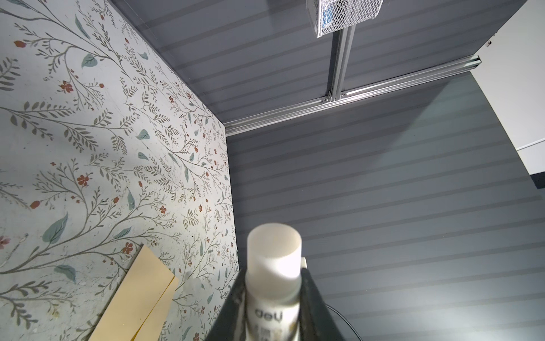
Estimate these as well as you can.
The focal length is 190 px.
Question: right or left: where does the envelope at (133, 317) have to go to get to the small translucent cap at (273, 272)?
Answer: right

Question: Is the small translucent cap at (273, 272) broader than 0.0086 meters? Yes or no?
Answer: yes

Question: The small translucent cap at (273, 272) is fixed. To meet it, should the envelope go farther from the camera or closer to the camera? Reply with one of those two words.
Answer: closer

